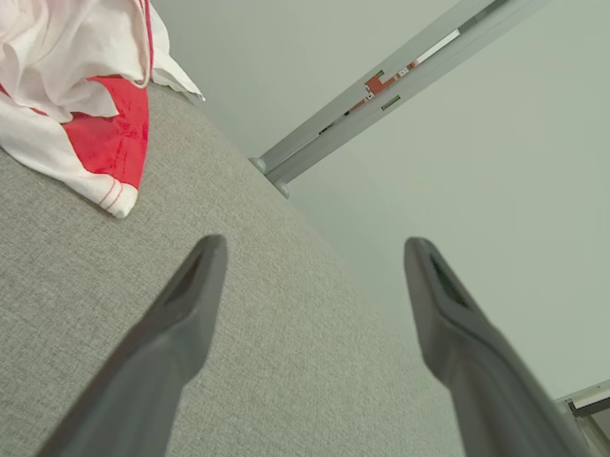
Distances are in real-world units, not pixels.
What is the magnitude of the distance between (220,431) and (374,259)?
70.8 cm

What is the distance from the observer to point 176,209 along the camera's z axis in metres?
0.300

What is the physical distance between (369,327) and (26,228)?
0.339 metres

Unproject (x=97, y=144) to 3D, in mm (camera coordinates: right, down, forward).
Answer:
(-125, -51, 258)

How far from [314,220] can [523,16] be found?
48.5cm

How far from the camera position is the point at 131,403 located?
6.4cm

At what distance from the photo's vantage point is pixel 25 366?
17.6 centimetres

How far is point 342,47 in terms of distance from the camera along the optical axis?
673 millimetres

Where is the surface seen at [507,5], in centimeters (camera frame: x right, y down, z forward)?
(30.0, -33.1, 63.0)

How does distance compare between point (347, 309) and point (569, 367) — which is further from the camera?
point (569, 367)

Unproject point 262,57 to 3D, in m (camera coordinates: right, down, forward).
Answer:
(-0.067, -0.275, 0.689)

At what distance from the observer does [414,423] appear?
417mm

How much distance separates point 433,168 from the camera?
78.4 cm

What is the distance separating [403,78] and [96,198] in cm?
58.1

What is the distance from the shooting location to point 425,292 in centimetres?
9.0

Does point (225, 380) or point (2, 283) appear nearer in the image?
point (2, 283)

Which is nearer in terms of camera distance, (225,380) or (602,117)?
(225,380)

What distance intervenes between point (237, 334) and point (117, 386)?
223 millimetres

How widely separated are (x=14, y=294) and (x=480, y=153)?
2.433 ft

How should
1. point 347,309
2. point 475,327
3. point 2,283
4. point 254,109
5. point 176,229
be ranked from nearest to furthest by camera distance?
point 475,327, point 2,283, point 176,229, point 347,309, point 254,109

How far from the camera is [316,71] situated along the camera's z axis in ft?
2.289

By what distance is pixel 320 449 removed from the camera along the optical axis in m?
0.290

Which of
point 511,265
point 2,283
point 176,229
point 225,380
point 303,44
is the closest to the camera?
point 2,283
